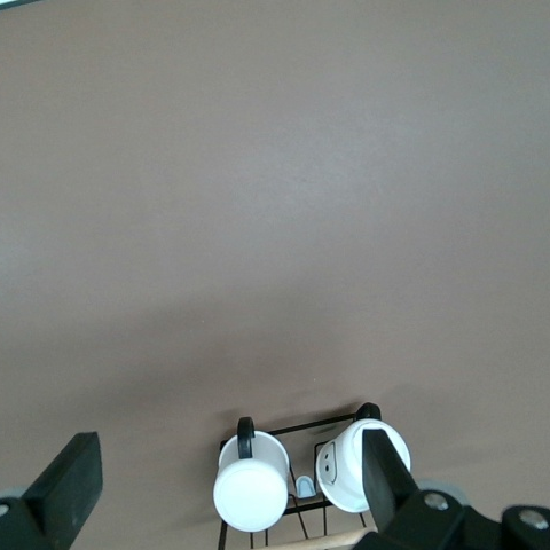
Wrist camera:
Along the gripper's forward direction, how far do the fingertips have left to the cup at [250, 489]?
About 0.307 meters, forward only.

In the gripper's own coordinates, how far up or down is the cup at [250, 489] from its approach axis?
It's 0.216 meters down in the gripper's frame.

